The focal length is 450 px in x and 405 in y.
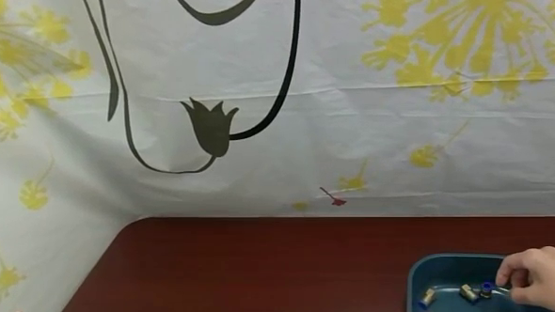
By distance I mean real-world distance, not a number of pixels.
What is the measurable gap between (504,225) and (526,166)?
5.92 inches

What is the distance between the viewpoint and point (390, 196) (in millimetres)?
670

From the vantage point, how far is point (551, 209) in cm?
63.2

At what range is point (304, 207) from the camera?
0.733 meters

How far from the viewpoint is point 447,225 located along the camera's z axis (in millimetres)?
710

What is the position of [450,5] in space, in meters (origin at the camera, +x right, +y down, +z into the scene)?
(0.184, -0.180, 0.456)

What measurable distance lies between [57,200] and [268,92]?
345 millimetres

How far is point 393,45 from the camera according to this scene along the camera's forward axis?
0.498 meters

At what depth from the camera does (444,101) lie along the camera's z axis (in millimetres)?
530

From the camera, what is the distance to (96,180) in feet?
2.386

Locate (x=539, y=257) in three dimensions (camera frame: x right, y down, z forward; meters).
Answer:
(0.265, 0.115, 0.414)

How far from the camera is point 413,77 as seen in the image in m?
0.523

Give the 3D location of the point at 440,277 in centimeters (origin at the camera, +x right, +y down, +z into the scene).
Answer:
(21.3, 17.9, 55.9)

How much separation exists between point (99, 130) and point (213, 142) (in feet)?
0.504

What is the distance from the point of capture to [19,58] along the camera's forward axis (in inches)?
23.76

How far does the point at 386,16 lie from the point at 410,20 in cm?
2.8

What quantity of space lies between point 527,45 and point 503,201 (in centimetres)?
28.8
